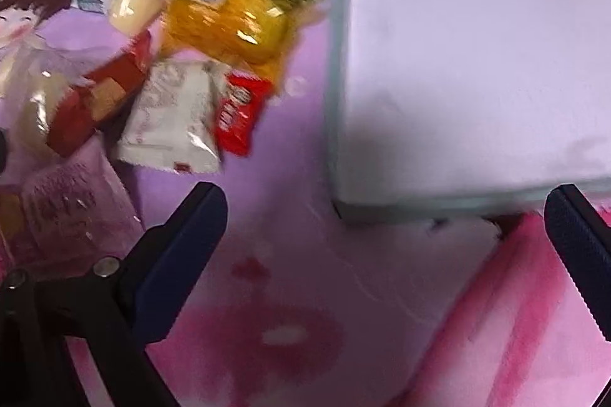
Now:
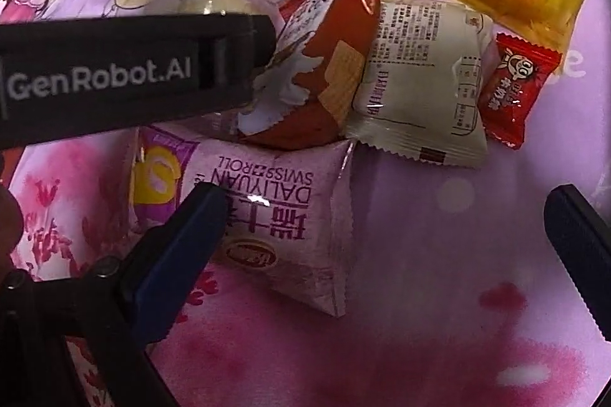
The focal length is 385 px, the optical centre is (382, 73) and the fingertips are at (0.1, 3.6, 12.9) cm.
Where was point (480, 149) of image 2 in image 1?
[212, 159]
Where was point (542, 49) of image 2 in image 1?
[257, 80]
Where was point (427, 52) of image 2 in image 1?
[175, 96]
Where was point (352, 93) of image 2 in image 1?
[118, 131]
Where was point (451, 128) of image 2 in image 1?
[189, 146]
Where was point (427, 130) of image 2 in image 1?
[174, 150]
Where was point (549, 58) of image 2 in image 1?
[264, 86]
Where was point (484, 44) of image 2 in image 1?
[220, 84]
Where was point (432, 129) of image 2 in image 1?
[177, 149]
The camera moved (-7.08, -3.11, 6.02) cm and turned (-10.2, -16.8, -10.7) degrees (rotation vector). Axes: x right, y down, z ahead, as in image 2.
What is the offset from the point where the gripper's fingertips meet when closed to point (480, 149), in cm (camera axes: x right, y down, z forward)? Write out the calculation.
In image 1: (212, 159)
Lens distortion: too large to triangulate
Depth by eye: about 14.1 cm
Right of the camera: about 3.7 cm
Down from the camera: about 2.9 cm
Offset = (right, down, depth) - fingertips = (3.7, 2.9, 14.1) - (0.1, 3.6, 12.9) = (3.6, -0.7, 1.2) cm
Between the fingers? maybe
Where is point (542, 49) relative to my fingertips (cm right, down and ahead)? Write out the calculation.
In image 1: (257, 80)
Lens distortion: too large to triangulate
Depth by eye: about 15.0 cm
Right of the camera: about 6.7 cm
Down from the camera: about -1.0 cm
Offset = (right, down, depth) - fingertips = (6.7, -1.0, 15.0) - (0.1, 3.6, 12.9) = (6.6, -4.6, 2.1) cm
Between the fingers? no
